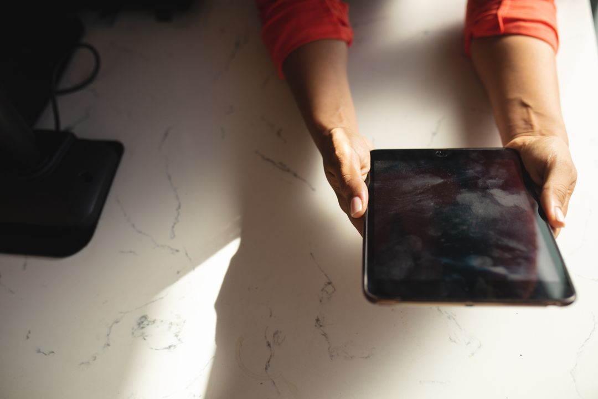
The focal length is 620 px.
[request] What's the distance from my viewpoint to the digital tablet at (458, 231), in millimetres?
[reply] 472 mm.
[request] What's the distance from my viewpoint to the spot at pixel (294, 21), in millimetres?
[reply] 631 mm.
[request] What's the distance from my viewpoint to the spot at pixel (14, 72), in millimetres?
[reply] 650 mm.
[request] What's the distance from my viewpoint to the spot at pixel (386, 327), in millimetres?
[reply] 516 mm.
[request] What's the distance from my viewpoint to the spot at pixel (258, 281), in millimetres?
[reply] 547 mm.
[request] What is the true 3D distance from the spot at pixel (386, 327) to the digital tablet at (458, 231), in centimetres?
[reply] 10.5 cm.
